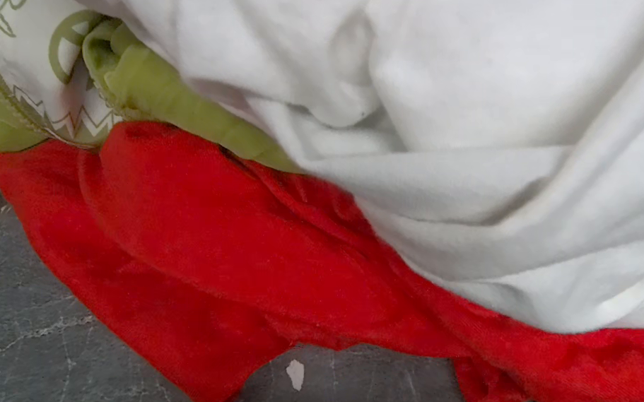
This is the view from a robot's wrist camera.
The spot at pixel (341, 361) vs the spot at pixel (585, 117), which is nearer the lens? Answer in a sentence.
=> The spot at pixel (585, 117) is the nearer one.
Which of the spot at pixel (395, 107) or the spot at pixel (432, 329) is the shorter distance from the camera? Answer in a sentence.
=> That would be the spot at pixel (395, 107).
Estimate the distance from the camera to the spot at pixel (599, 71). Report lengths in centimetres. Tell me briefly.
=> Close to 7.6 cm.
